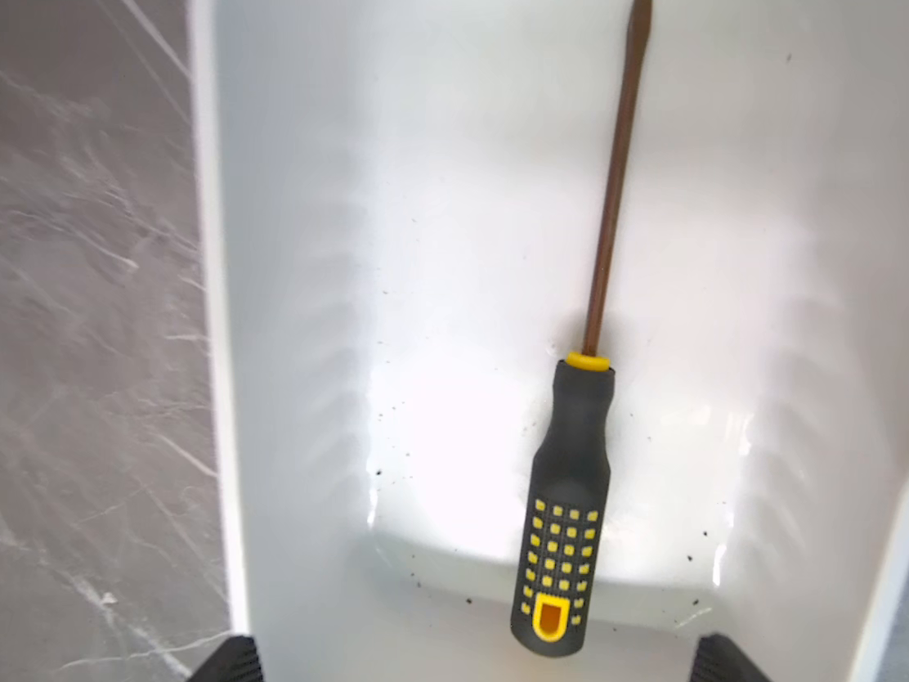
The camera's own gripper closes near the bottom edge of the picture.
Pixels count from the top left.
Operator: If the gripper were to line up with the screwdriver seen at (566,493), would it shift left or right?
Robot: right
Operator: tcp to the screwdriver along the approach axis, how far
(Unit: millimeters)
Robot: 74
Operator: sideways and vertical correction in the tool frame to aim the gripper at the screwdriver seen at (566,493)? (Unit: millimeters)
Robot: 26 right, then 27 down
